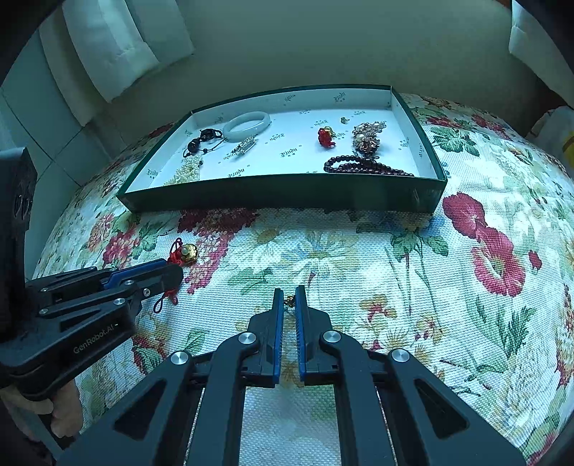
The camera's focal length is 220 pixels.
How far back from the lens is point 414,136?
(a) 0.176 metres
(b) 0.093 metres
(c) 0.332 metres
a
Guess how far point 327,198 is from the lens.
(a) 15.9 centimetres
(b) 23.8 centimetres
a
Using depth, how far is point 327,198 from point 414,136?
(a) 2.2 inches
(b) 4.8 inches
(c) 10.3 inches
b
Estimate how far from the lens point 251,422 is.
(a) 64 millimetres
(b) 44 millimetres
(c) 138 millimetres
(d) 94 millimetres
d
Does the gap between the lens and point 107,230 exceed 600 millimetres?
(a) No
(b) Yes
a
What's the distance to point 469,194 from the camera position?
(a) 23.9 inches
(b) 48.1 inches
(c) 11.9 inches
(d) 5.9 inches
d
